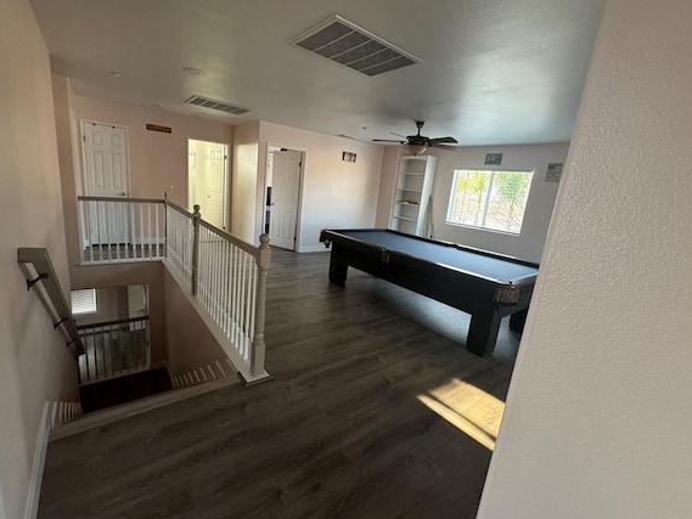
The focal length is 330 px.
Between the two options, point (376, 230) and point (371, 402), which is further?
point (376, 230)

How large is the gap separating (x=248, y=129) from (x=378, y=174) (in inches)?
124

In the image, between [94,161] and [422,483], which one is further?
[94,161]

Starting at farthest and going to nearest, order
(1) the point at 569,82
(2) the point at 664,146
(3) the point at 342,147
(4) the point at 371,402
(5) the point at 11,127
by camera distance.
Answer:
(3) the point at 342,147 > (1) the point at 569,82 > (4) the point at 371,402 > (5) the point at 11,127 > (2) the point at 664,146

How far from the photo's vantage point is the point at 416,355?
297cm

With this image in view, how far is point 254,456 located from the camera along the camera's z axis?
173cm

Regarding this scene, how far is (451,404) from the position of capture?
2367 millimetres

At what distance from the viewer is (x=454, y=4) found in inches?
70.7

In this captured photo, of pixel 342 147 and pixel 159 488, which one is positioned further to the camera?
pixel 342 147

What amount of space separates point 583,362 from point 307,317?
9.83 ft

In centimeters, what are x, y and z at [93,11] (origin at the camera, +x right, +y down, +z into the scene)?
(-171, -168, 212)

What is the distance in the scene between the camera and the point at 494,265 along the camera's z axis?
378 cm

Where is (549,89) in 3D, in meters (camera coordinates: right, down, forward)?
(1.81, -1.52, 2.93)

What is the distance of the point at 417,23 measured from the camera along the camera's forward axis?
79.2 inches

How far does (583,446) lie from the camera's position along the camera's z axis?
0.70m

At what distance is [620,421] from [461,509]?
1298 mm

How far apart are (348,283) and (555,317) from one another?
14.0 ft

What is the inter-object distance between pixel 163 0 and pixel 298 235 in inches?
187

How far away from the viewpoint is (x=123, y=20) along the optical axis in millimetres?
2209

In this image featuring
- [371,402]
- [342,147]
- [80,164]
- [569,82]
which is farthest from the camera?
[342,147]

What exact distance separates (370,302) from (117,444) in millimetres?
2952

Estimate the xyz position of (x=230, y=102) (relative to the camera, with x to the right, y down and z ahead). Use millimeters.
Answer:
(-1568, -2123, 4308)

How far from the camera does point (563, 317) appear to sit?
71 cm
